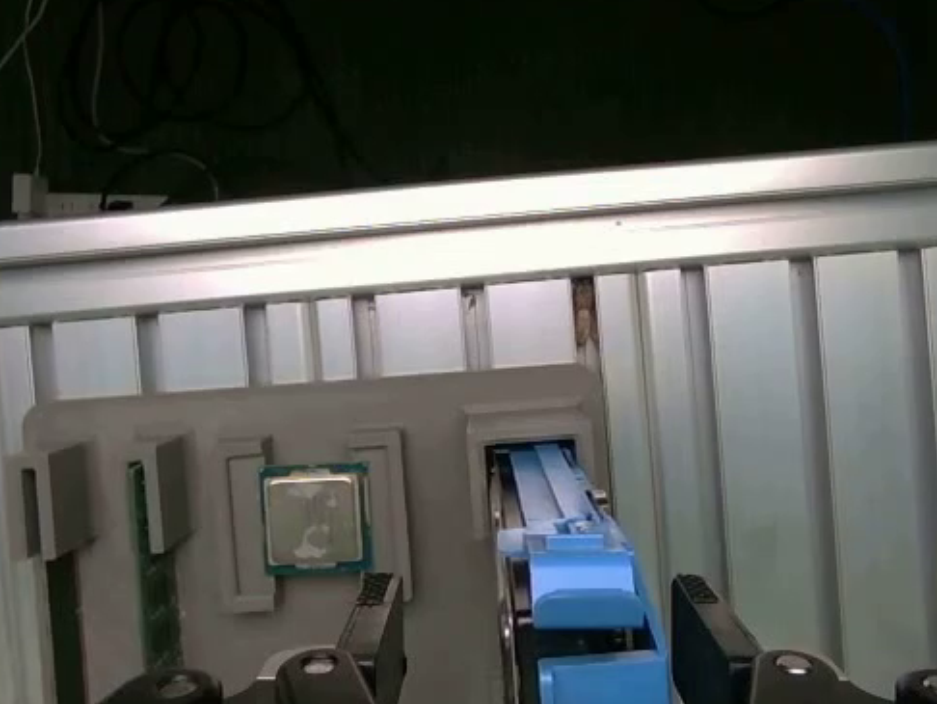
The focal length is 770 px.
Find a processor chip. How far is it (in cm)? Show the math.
Pixel: (317, 521)
Edges: (312, 466), (319, 573)
Size in the image = √((319 - 312)² + (573 - 466)²) = 107 px
True size ≈ 3.7 cm
Depth = focal length · true size / size in the image = 770 · 3.7 / 107 = 26.6 cm
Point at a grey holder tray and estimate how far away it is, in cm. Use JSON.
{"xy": [440, 409], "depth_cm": 26.9}
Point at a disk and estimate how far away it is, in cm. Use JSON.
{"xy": [575, 602], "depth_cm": 11.5}
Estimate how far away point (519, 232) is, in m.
0.277
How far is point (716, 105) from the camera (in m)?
1.103
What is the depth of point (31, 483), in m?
0.250
